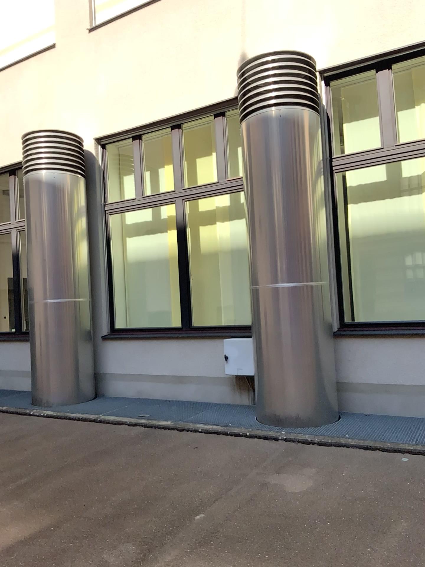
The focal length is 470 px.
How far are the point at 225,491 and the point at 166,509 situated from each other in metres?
0.42

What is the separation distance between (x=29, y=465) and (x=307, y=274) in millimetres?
2936

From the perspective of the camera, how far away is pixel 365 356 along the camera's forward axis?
4867 mm

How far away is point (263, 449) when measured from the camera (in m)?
3.86

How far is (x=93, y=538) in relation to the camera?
104 inches

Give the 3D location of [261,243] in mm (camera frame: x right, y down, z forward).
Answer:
(446, -356, 4414)

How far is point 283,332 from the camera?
4.36 m

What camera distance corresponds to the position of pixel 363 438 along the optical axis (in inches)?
152

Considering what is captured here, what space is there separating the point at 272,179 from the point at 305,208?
1.38ft

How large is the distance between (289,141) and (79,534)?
3591 mm

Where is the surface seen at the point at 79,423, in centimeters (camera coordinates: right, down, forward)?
(-141, 148, 498)

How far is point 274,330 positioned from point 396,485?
66.6 inches

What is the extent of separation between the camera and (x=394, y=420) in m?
4.37

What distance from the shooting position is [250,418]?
4.64 meters

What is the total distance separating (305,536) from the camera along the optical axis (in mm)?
2510

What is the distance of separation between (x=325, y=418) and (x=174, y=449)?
1.50m

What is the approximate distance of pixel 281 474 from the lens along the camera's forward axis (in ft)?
11.0

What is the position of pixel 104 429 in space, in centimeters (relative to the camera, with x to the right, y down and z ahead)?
(-109, 147, 472)
